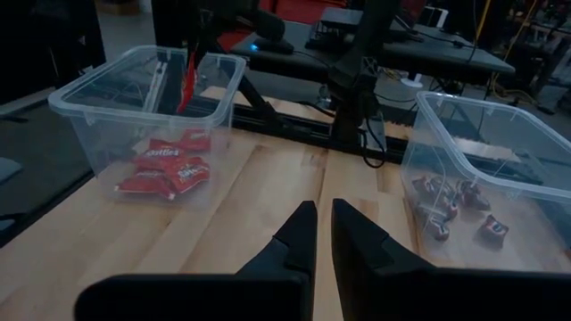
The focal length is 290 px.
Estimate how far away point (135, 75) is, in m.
0.474
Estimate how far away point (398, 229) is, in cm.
42.2
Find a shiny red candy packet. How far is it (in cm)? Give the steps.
Location: (194, 141)
Endpoints: (179, 140), (210, 140)
Apparent size = 210 - 179 = 31 px
True size: about 3.5 cm
Distance from the camera = focal length * true size / apparent size = 290 * 3.5 / 31 = 32.7 cm
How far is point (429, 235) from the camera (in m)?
0.409
